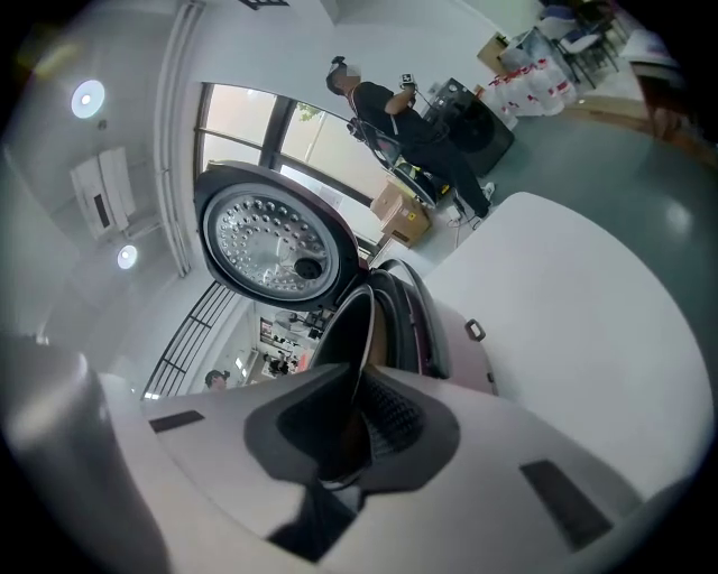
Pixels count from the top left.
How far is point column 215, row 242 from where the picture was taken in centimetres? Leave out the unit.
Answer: 23
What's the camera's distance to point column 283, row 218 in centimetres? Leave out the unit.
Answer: 20
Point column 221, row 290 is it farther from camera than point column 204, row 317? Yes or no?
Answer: Yes.
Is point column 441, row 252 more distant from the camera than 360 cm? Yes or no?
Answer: No.
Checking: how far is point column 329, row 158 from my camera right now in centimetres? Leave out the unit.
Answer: 226
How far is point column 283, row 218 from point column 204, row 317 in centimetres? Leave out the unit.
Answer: 521
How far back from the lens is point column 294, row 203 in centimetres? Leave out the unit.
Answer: 18
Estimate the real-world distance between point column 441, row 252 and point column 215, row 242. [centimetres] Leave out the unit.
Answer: 177
